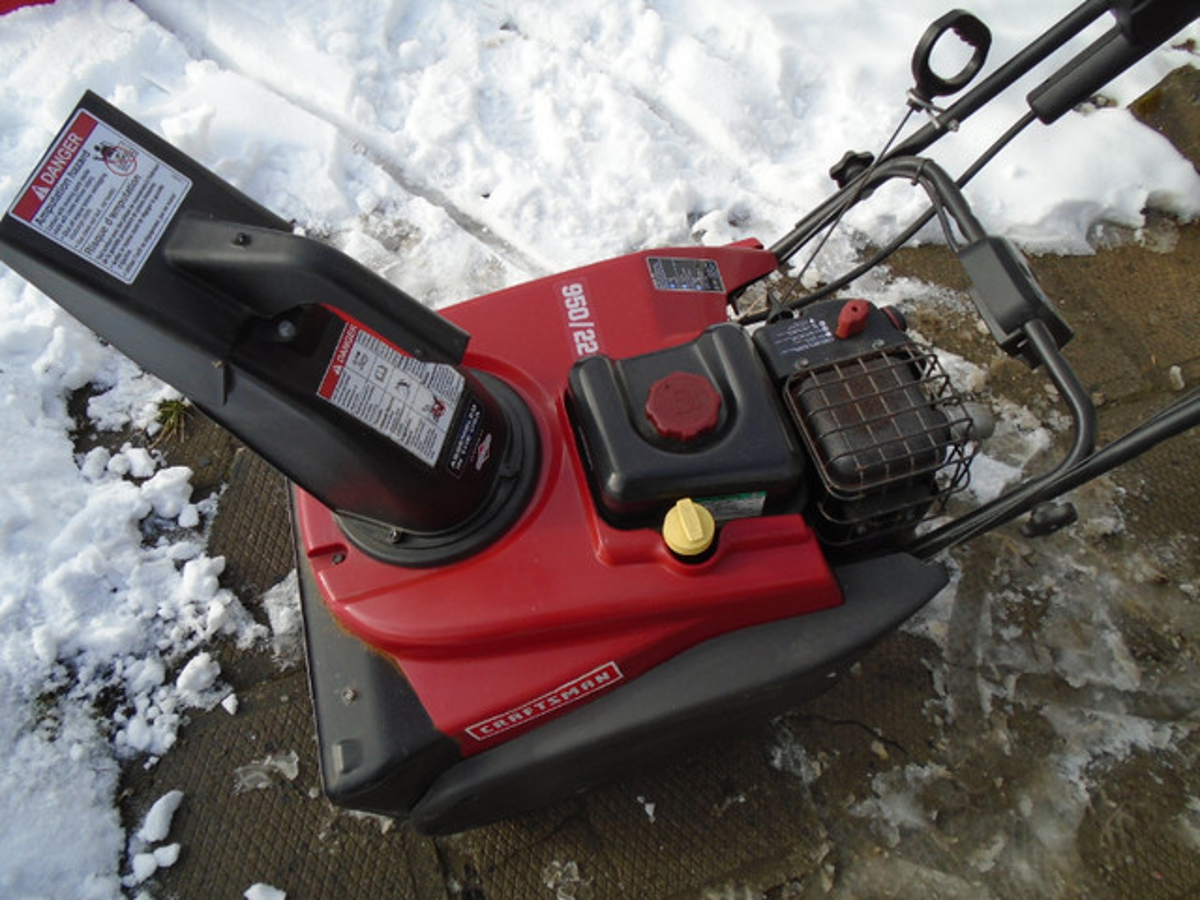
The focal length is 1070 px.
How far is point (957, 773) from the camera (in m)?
1.16
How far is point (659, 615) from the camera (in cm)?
89.3
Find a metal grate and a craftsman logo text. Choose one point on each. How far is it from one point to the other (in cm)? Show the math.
Metal grate: pixel (882, 439), depth ≈ 86.6 cm
Craftsman logo text: pixel (548, 702), depth ≈ 89.8 cm
Difference in the image plane ≈ 34.9 cm
Depth difference = 89.8 − 86.6 = 3.2 cm
Distance = √(difference in the image plane² + depth difference²) = √(34.9² + 3.2²) = 35.0 cm
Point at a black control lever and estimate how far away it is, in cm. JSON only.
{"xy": [930, 42], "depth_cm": 87.8}
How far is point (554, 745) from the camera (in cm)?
91.3
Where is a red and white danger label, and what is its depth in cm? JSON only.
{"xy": [102, 197], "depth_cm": 73.7}
